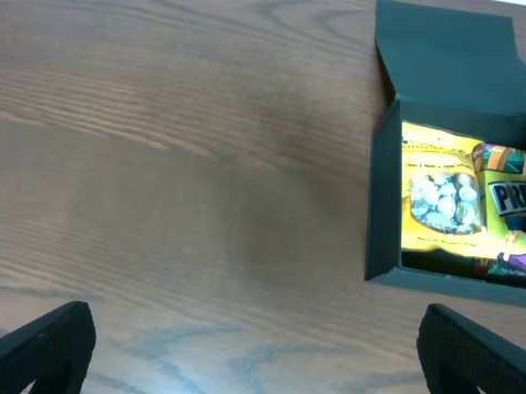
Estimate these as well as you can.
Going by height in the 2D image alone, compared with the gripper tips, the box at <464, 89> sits higher.
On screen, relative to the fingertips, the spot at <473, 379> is lower.
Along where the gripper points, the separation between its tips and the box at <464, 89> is 34.4 cm.
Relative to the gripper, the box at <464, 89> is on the right.
